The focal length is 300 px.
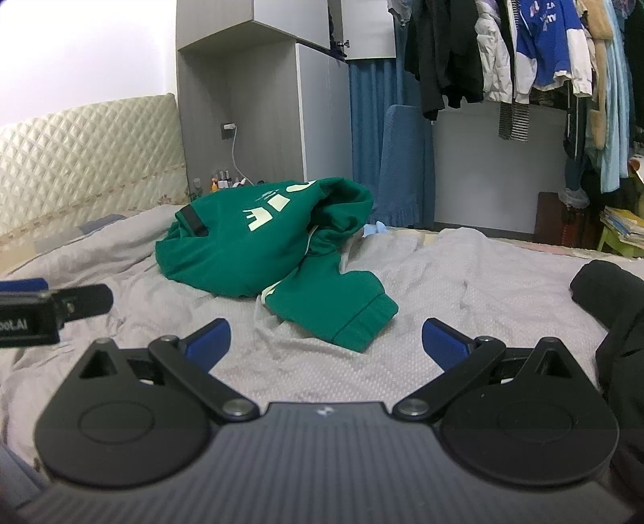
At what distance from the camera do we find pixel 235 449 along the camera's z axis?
45 mm

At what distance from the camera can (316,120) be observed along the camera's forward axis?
5.494 feet

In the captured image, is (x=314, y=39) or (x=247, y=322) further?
(x=314, y=39)

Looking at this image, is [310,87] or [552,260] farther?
[310,87]

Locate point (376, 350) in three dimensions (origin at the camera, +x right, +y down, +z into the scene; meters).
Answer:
(0.058, 0.108, 0.322)

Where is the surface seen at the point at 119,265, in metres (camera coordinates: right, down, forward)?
(-0.500, 0.025, 0.598)

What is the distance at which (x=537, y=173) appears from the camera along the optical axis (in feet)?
5.120

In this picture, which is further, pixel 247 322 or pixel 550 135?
pixel 550 135

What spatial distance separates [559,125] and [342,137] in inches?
60.55

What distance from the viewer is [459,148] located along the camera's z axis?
1.759 meters

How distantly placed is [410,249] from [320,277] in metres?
0.200

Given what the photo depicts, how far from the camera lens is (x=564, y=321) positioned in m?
0.298

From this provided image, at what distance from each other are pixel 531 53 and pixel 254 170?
5.251 ft

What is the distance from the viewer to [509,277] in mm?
422

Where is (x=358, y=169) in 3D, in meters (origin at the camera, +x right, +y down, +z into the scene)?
(0.250, -0.632, 2.128)

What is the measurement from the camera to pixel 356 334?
333mm

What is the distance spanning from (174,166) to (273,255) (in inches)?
49.32

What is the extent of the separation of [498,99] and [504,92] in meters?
0.051

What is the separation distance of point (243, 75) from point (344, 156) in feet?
2.970

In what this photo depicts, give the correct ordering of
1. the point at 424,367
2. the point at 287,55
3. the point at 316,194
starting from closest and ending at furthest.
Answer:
the point at 424,367, the point at 316,194, the point at 287,55

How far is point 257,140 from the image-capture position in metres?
1.538

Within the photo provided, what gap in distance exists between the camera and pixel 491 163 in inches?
66.74

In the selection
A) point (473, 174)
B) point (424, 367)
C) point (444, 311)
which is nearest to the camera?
point (424, 367)
